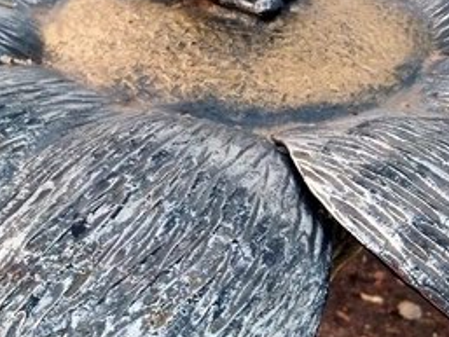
From the lens, the sandy textured center disc located at (236, 46) is about 0.871 m away.
The longest visible dimension of the sandy textured center disc located at (236, 46) is 0.208 m.
